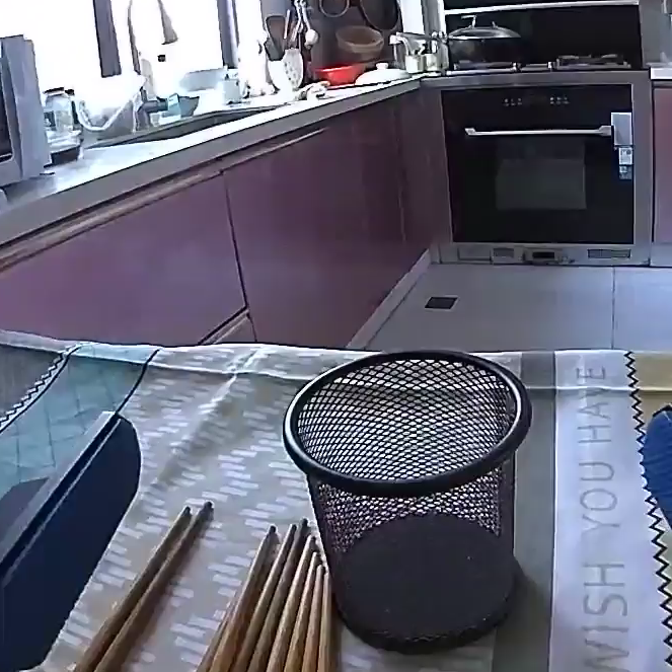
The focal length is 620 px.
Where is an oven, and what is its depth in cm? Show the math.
Position in the image: (549, 158)
Edge pixels: (448, 168), (651, 169)
Apparent size = √((651 − 448)² + (169 − 168)²) = 203 px
True size ≈ 82.4 cm
Depth = focal length × true size / apparent size = 620 × 82.4 / 203 = 251.7 cm
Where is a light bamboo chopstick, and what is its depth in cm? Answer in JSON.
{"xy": [223, 648], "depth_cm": 21.2}
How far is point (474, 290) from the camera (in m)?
2.38
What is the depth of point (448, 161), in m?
2.52
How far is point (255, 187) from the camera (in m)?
1.38
